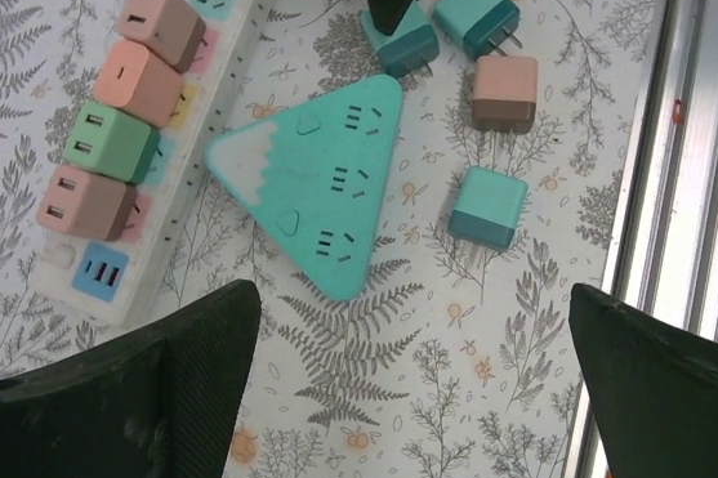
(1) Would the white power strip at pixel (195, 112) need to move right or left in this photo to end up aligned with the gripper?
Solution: right
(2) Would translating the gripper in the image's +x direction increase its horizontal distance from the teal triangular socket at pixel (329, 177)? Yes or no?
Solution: yes
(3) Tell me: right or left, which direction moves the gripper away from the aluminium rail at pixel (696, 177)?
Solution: left
